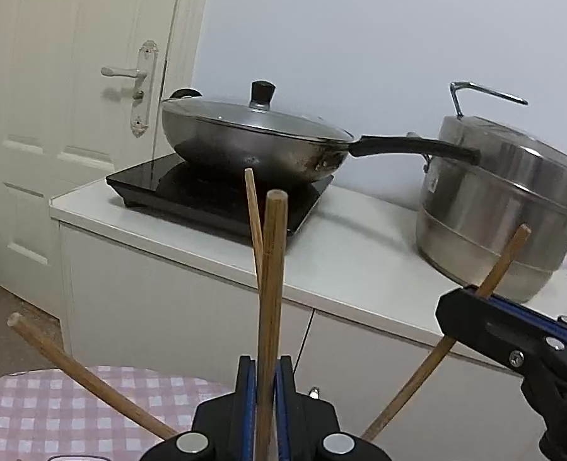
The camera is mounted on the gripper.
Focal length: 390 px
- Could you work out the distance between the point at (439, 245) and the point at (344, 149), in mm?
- Just about 201 millimetres.
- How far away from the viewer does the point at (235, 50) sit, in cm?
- The depth is 84.1 centimetres.
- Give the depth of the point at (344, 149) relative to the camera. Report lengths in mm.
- Roughly 551 millimetres.
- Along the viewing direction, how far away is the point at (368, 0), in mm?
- Approximately 730 millimetres.
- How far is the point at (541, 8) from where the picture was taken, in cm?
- The camera is 62.1 centimetres from the point at (541, 8).
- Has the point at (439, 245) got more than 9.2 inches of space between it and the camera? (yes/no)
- Yes
